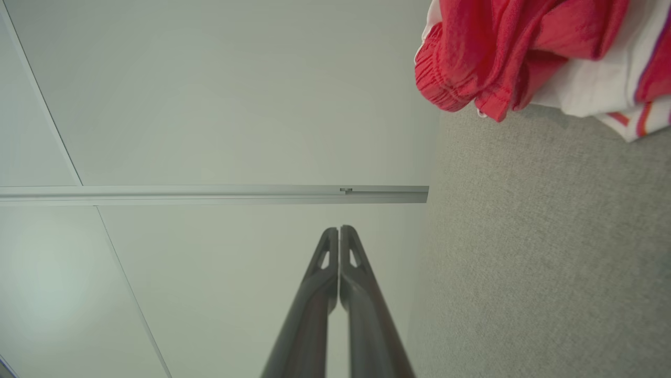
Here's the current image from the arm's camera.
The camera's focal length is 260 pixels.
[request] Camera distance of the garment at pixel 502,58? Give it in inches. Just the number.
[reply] 5.1
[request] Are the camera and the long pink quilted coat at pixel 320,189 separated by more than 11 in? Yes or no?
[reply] Long pink quilted coat not visible.
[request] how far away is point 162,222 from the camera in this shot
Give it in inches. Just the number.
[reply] 31.7
